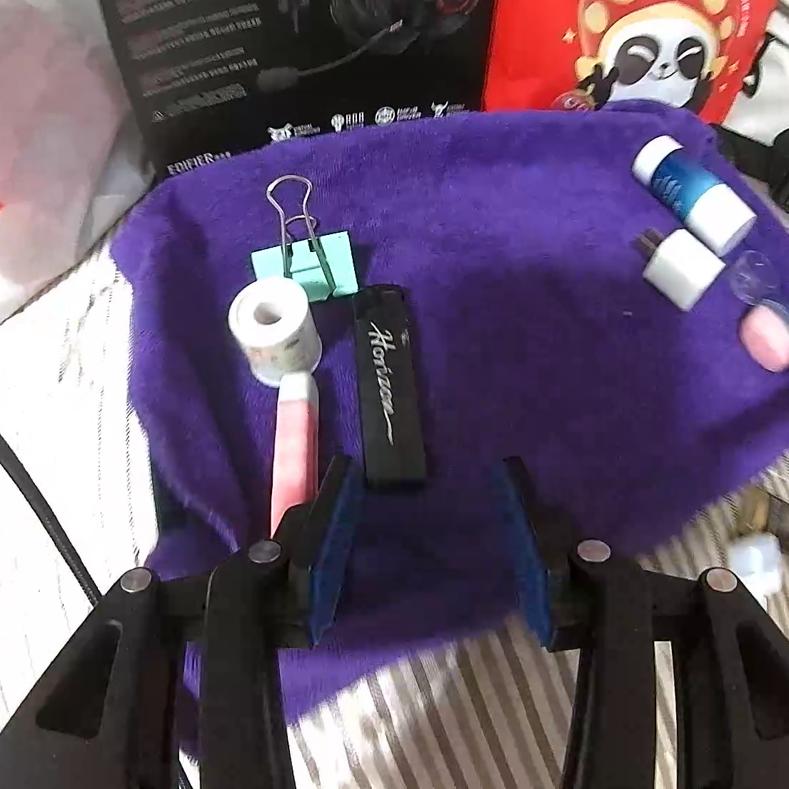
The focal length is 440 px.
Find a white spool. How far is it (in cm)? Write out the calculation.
Pixel: (270, 316)
Endpoints: (239, 346), (311, 314)
Apparent span = √((311 - 239)² + (346 - 314)²) = 79 px
True span ≈ 2.6 cm
Depth = focal length × true span / apparent span = 440 × 2.6 / 79 = 14.5 cm
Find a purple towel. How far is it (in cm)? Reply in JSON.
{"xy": [635, 407], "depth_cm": 16.4}
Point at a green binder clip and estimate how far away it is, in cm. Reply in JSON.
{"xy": [321, 265], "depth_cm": 17.2}
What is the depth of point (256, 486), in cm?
13.9
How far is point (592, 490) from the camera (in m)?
0.146
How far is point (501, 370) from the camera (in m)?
0.169
